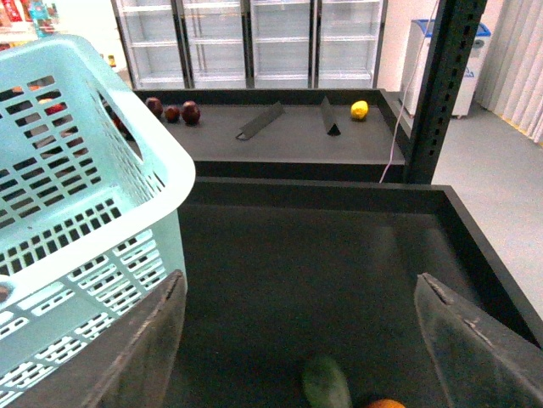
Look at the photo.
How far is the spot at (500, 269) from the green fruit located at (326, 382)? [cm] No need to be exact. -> 37 cm
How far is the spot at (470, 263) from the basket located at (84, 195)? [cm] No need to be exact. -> 67 cm
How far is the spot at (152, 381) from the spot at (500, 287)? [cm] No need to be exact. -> 63 cm
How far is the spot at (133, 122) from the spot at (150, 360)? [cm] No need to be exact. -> 22 cm
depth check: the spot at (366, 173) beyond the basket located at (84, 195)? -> yes
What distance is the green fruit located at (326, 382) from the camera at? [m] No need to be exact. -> 0.43 m
